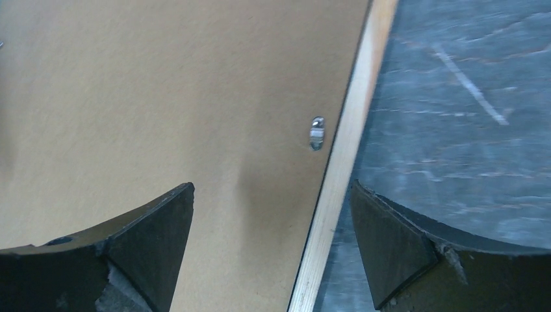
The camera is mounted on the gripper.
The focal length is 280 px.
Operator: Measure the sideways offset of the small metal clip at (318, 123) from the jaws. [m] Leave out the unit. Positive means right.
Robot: 0.032
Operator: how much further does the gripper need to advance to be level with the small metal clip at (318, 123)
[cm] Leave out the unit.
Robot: 5.9
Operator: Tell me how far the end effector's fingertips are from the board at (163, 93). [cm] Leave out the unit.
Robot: 12.4
